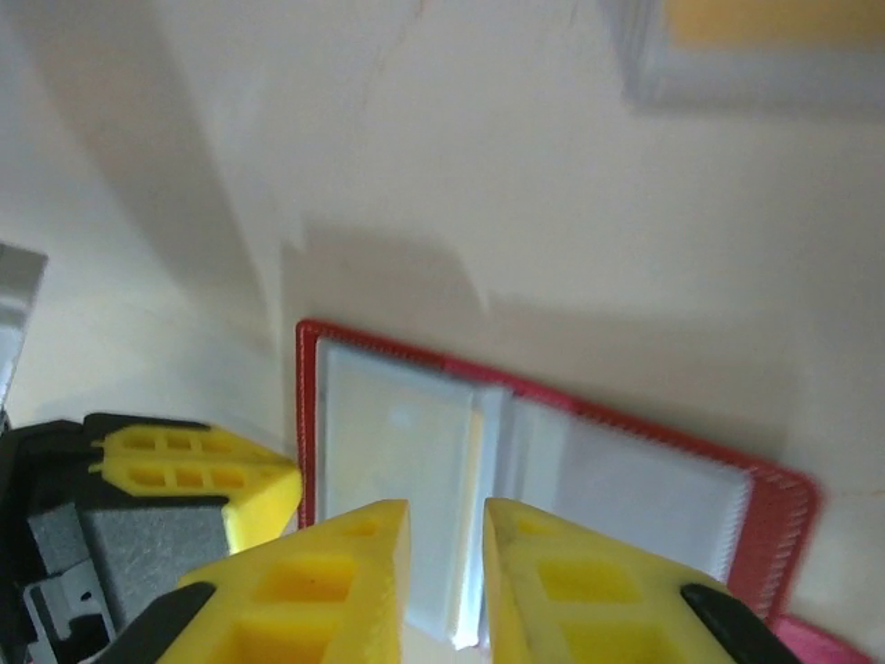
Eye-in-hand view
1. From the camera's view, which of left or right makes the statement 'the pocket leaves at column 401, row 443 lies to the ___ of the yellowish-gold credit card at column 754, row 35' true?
Left.
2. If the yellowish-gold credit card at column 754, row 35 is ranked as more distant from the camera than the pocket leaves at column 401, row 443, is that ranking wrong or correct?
Wrong.
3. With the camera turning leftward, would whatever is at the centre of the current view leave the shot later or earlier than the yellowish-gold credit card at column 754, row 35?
Later.
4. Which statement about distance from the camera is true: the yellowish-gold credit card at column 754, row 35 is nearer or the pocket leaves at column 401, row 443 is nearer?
The yellowish-gold credit card is nearer.
